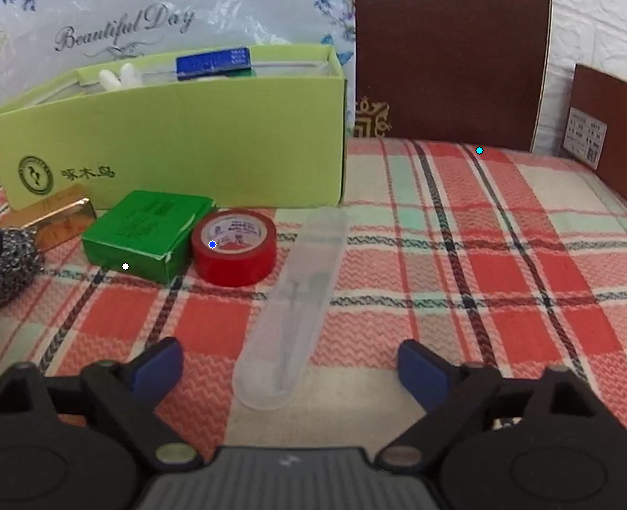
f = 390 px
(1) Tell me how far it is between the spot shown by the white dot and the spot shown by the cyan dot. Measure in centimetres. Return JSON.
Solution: {"answer_cm": 32}
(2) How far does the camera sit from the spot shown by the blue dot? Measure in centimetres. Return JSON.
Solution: {"answer_cm": 19}
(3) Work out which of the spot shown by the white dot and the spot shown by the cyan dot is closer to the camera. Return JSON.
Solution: {"answer": "spot shown by the white dot"}
